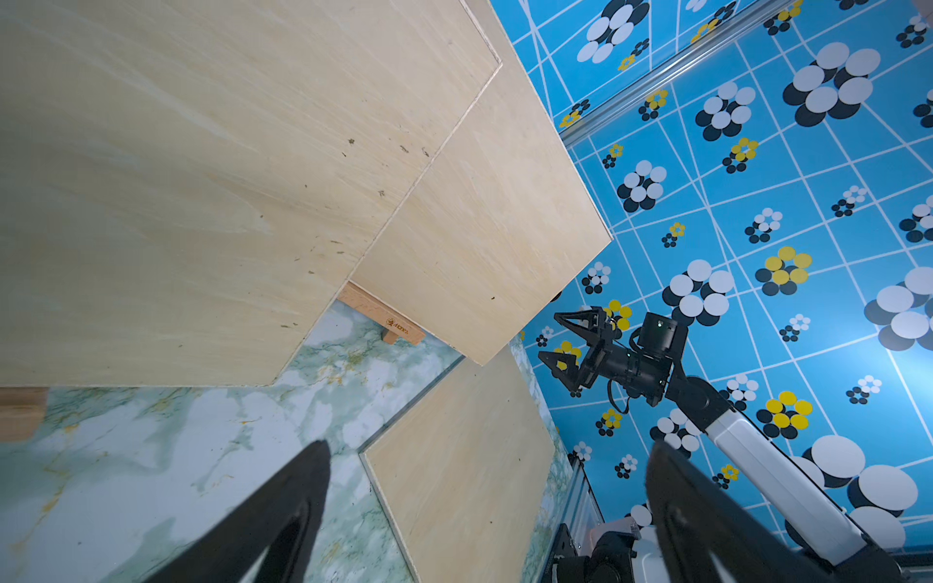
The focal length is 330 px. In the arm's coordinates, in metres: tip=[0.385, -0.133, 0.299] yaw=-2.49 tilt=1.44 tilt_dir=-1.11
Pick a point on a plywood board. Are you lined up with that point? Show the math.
Plywood board: at (221, 138)
Spot straight below the gripper: below the image
Error right in the image: about -0.112 m
Error up in the image: about 0.119 m
Image right, in the arm's axes = (cos(yaw), sin(yaw)) = (cos(-2.49), sin(-2.49)) = (-0.795, -0.606)
Image up, in the arm's axes = (-sin(yaw), cos(yaw)) = (0.606, -0.795)
Move = error right * image right + error up * image up = -0.112 * (-0.795, -0.606) + 0.119 * (0.606, -0.795) = (0.161, -0.027) m
Goal = tip + move = (0.385, -0.133) + (0.161, -0.027) = (0.546, -0.160) m
Length of the move = sqrt(0.161^2 + (-0.027)^2) = 0.163 m
Lined up (within 0.02 m)? 0.163 >= 0.02, so no
